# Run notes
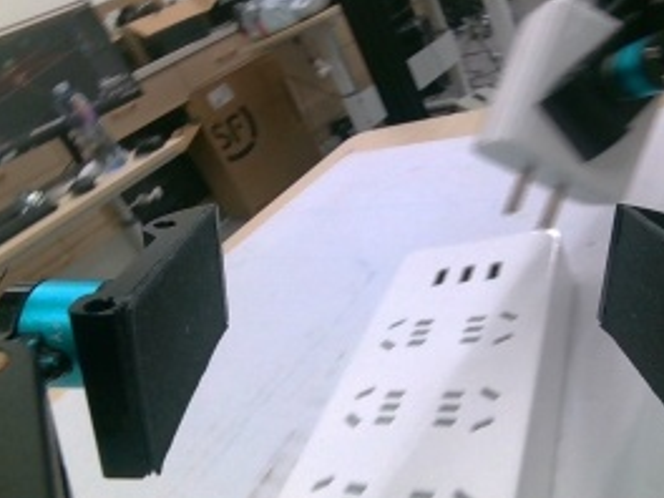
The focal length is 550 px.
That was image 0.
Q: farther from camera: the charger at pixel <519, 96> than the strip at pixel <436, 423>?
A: No
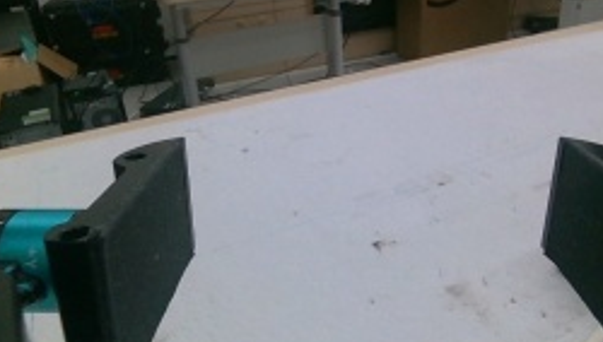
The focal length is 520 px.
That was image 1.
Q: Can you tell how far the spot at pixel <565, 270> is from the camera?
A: 10.9 centimetres
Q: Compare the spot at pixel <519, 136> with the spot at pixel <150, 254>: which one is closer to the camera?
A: The spot at pixel <150, 254>
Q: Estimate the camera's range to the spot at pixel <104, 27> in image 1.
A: 256.9 centimetres
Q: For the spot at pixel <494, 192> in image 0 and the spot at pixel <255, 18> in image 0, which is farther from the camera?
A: The spot at pixel <255, 18> in image 0
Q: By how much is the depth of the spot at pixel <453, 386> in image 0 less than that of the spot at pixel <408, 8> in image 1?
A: 244.7 centimetres
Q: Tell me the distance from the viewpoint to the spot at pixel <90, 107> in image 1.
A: 162.0 centimetres
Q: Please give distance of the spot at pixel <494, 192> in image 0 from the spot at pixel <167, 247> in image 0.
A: 33.7 centimetres
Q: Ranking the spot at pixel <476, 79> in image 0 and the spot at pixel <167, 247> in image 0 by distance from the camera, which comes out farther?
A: The spot at pixel <476, 79> in image 0
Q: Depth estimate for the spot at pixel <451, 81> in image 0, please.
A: 271.8 centimetres
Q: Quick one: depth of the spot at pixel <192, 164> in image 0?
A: 270.4 centimetres
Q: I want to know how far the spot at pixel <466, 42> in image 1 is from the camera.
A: 272.1 centimetres
